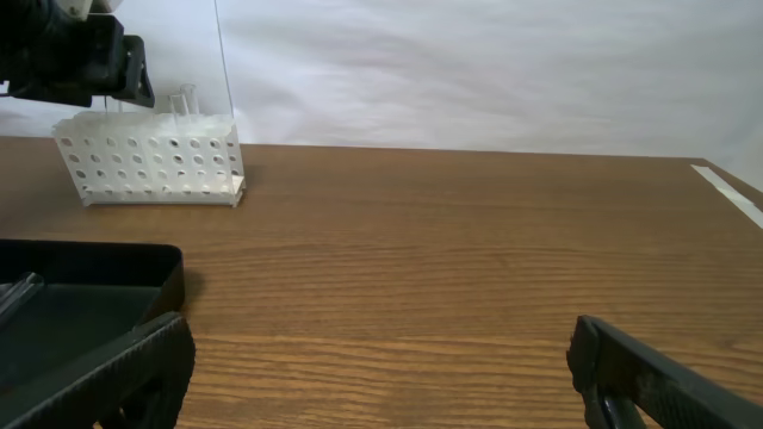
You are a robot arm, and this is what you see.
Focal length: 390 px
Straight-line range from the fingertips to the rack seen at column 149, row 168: 17.0 in.
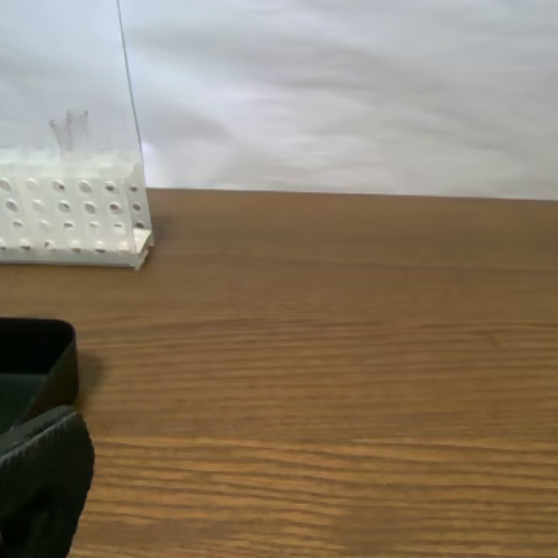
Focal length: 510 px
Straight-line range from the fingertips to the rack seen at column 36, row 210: 16.8 in.
